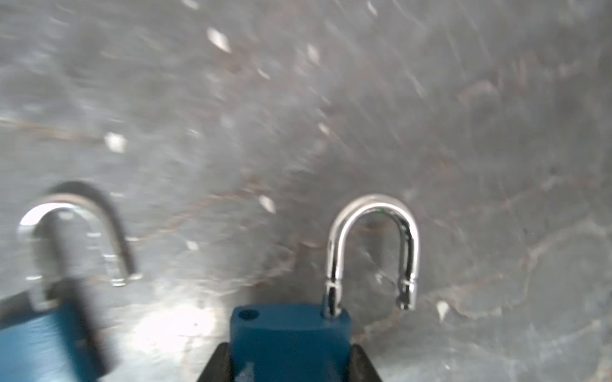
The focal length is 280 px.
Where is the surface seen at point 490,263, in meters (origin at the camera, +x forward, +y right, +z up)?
(0.112, 0.071, -0.026)

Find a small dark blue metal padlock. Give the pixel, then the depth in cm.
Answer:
[290,380], 7.8 cm

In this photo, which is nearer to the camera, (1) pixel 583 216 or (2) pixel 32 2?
(2) pixel 32 2

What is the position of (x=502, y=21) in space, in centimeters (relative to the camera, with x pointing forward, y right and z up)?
(10.4, 6.8, 5.5)

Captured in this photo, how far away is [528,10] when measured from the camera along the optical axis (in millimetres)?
104

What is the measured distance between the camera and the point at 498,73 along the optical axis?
0.105 metres

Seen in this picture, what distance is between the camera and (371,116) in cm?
10.3

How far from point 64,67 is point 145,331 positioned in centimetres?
9.6

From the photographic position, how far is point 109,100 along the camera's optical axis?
95 mm

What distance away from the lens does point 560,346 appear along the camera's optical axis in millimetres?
118

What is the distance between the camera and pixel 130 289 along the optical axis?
0.102 m

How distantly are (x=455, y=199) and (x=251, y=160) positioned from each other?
78 mm

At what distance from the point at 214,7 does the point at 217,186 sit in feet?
0.191

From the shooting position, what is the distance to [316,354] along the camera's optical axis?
0.261 feet

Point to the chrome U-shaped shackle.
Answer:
(377, 201)

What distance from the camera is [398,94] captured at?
103 mm

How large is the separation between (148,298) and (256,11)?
0.107m
